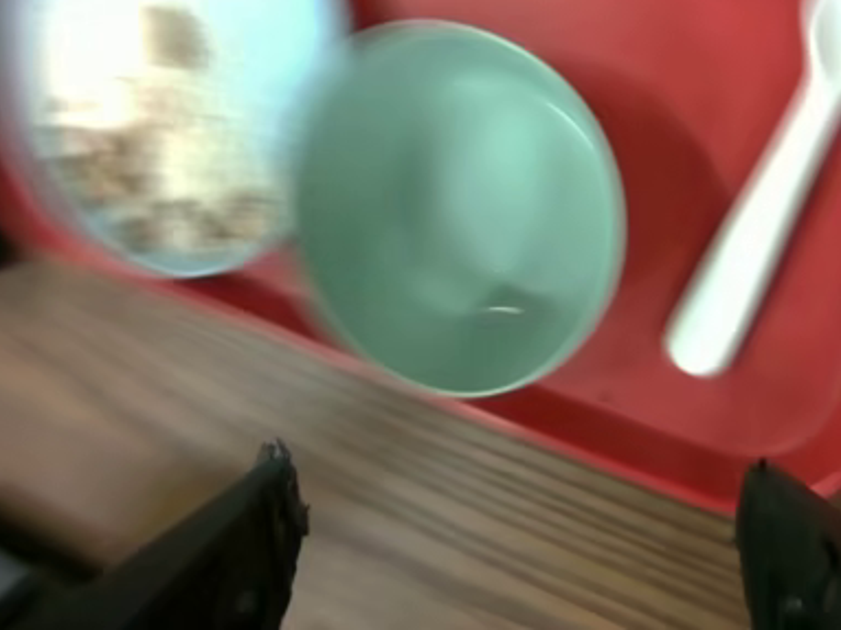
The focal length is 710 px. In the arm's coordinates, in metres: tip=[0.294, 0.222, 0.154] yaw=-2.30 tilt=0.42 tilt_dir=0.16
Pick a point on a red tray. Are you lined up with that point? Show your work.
Red tray: at (701, 40)
Where the gripper would land: (674, 258)
Gap right in the image ≈ 0.006 m
Gap up in the image ≈ 0.073 m
Image right, in the arm's axes = (cos(yaw), sin(yaw)) = (cos(-2.30), sin(-2.30)) = (-0.666, -0.746)
Image up, in the arm's axes = (-sin(yaw), cos(yaw)) = (0.746, -0.666)
Move = gap right × image right + gap up × image up = 0.006 × (-0.666, -0.746) + 0.073 × (0.746, -0.666) = (0.050, -0.053) m
Target = tip + move = (0.294, 0.222) + (0.050, -0.053) = (0.344, 0.169) m
Distance to move = √(0.050² + (-0.053)²) = 0.073 m
Lined up (within 0.02 m)? 0.073 ≥ 0.02, so no
